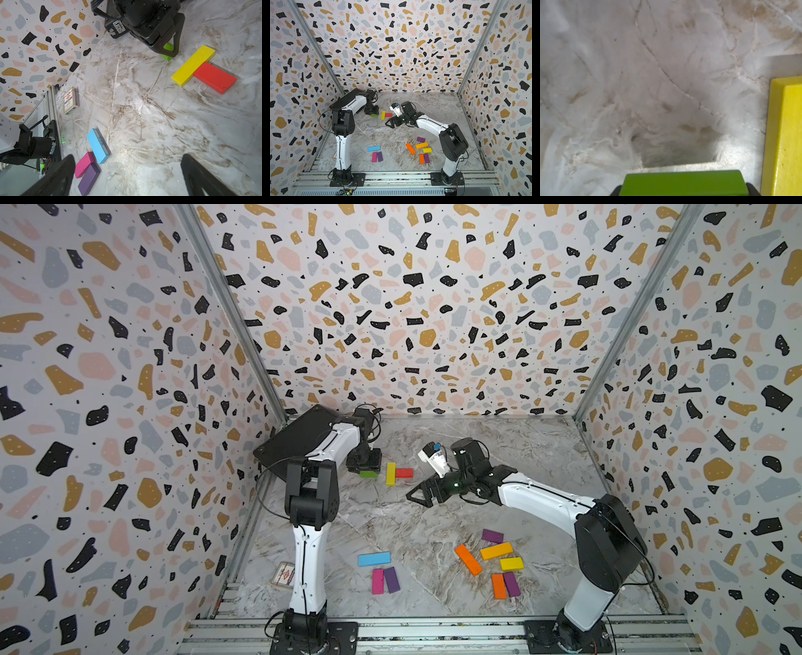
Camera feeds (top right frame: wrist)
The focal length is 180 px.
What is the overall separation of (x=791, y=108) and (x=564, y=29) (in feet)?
0.400

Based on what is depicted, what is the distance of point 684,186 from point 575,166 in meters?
0.073

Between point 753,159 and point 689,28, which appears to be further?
point 753,159

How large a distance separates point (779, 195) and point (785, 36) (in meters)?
0.091

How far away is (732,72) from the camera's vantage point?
96 mm

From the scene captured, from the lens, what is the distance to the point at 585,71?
3.82 inches

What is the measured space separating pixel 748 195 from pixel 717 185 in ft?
0.048

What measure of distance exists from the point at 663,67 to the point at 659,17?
0.078 ft

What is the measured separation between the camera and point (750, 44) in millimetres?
91

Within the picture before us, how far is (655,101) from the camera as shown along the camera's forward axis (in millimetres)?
102

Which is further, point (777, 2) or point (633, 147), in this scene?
point (633, 147)

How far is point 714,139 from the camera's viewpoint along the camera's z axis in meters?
0.110

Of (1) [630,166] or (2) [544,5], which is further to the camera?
(1) [630,166]

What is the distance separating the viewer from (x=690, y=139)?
4.35 inches

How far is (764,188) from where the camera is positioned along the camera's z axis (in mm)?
116

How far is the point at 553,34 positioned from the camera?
0.091m

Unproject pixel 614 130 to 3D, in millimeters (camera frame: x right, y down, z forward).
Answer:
(-33, 18, 108)

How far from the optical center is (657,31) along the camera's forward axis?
90 millimetres

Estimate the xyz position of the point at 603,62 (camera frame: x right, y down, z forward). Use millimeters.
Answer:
(-35, -18, 95)

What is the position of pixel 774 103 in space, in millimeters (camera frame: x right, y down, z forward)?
(59, 3, 95)

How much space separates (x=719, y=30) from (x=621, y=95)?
63 mm
